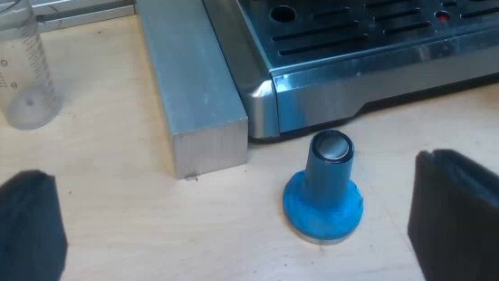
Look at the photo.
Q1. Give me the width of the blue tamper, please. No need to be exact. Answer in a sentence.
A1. I'd put it at 4 centimetres.

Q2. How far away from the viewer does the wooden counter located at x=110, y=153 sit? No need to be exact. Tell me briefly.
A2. 39 centimetres from the camera.

